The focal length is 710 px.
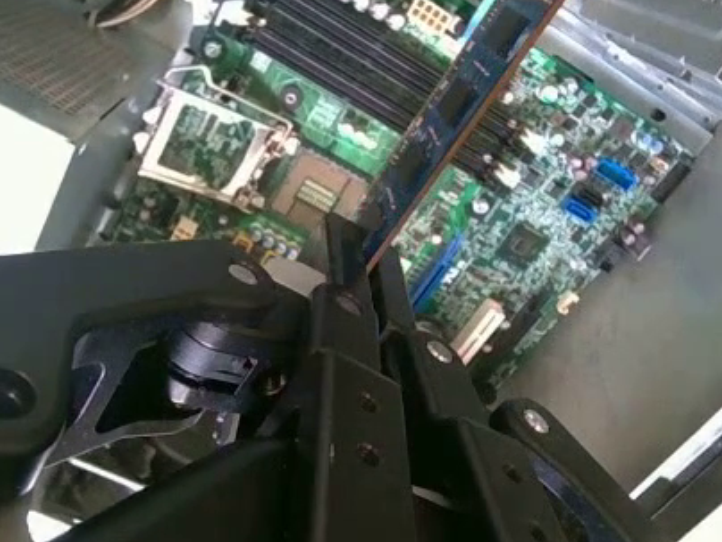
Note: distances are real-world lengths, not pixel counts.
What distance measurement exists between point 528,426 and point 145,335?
0.06m

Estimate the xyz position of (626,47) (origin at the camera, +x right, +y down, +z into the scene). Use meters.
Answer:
(0.115, -0.097, 0.311)

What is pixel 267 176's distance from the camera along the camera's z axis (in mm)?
367

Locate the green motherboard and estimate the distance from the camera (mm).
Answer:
(544,240), 389 mm

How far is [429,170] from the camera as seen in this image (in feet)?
0.47

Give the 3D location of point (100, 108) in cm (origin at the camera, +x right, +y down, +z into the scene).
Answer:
(-9.1, -5.7, 24.4)

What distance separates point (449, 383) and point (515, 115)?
26.6 cm

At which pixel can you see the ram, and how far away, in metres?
[472,86], 0.141 metres

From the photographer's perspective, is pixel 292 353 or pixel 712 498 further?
pixel 712 498

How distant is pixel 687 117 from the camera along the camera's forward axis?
1.216ft

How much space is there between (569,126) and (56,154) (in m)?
0.25

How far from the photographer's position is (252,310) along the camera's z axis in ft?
0.36

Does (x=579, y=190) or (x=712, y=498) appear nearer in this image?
(x=712, y=498)

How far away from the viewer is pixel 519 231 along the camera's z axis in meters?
0.39

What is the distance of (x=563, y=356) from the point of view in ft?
1.30

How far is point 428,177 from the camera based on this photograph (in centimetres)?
14.1

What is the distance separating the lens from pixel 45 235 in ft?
0.77

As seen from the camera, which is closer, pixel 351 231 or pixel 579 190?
pixel 351 231

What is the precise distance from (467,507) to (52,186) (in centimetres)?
18.0
